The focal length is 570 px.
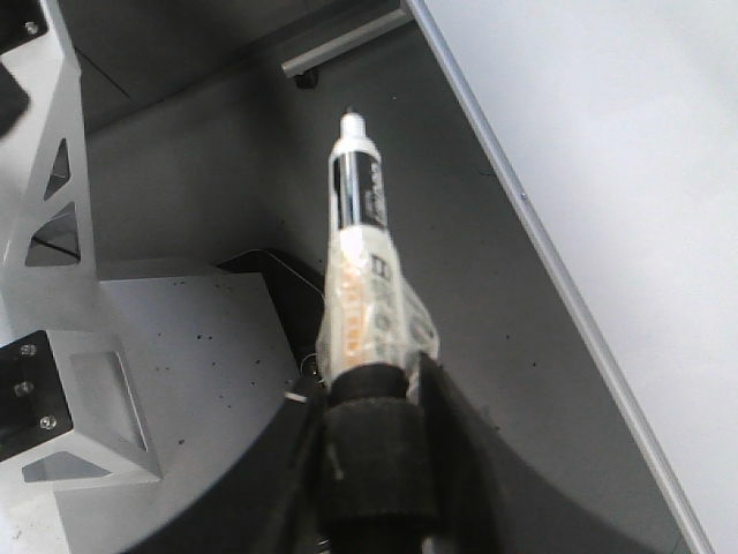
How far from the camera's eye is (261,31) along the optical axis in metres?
1.157

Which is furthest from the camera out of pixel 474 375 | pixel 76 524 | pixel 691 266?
pixel 474 375

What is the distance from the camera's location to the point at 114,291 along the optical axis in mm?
628

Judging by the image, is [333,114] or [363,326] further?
[333,114]

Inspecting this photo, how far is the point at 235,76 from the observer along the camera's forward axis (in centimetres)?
124.9

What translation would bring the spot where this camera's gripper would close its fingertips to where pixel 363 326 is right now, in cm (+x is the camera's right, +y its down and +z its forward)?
(-0.3, -1.9, 0.1)

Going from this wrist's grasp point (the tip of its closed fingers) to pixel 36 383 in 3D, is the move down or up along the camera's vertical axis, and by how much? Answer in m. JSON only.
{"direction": "down", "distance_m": 0.048}

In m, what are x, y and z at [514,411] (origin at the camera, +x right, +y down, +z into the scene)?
(0.273, 0.269, 1.041)

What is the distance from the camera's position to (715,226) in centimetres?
32.0

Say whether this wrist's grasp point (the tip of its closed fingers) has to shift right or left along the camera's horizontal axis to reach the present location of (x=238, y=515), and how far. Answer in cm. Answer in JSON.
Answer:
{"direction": "left", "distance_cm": 1.8}

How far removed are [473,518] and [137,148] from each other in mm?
1317

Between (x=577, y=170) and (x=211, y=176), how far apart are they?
3.135ft

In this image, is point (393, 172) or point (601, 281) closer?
point (601, 281)

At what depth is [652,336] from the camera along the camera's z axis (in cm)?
37.5

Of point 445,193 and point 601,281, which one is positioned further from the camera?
point 445,193

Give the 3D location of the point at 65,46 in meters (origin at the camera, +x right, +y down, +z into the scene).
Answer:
(-0.238, -0.172, 0.454)

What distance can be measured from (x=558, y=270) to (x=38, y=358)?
374 millimetres

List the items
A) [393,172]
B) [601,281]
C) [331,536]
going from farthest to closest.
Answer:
[393,172] > [601,281] > [331,536]

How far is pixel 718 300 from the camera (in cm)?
32.9

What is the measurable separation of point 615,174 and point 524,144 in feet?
0.270

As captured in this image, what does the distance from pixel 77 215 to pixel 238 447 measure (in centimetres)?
33.2

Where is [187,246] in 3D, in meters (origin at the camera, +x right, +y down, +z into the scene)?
(-0.372, -0.036, 1.188)

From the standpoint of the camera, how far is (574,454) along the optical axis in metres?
1.013

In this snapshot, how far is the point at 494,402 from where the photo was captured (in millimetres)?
1049

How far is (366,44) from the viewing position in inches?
48.58

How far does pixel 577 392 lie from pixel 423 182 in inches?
19.40

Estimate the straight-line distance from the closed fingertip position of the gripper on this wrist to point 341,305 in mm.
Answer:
25
